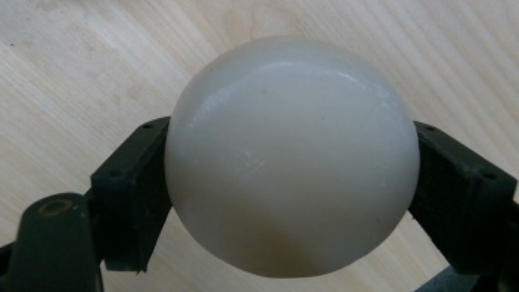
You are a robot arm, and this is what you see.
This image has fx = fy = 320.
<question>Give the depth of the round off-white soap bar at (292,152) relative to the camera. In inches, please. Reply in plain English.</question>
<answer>Along the camera's viewing axis, the round off-white soap bar at (292,152) is 2.9in out.</answer>
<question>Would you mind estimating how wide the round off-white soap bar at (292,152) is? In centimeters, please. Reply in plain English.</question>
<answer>The round off-white soap bar at (292,152) is approximately 6.3cm in width.</answer>
